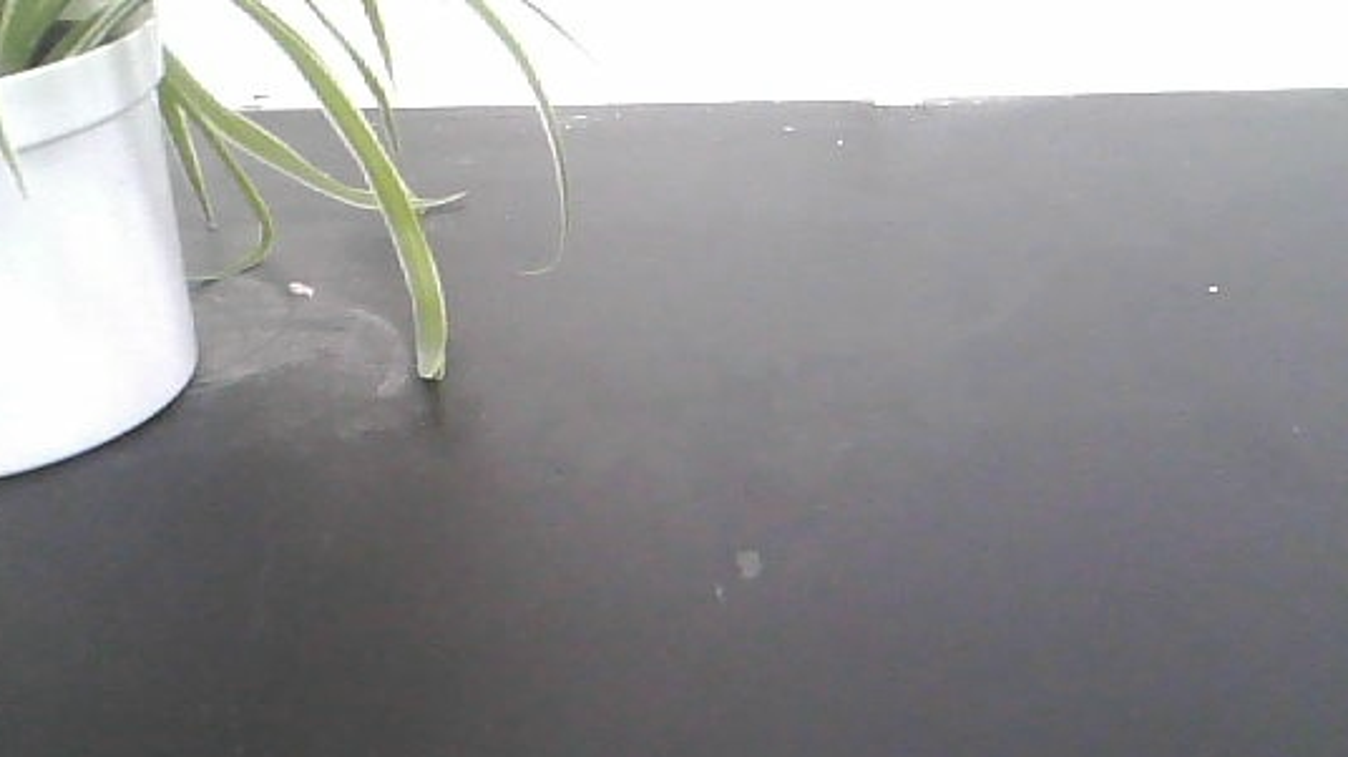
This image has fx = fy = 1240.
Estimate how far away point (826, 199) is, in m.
0.623
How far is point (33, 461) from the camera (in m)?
0.420
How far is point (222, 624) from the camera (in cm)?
35.5
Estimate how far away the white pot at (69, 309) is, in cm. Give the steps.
Physical size ≈ 12.9 cm
Edges: (69, 61), (69, 456)
Size in pixels = 456 - 61 = 395 px
Distance from the camera = focal length × physical size / size in pixels = 1240 × 12.9 / 395 = 40.5 cm
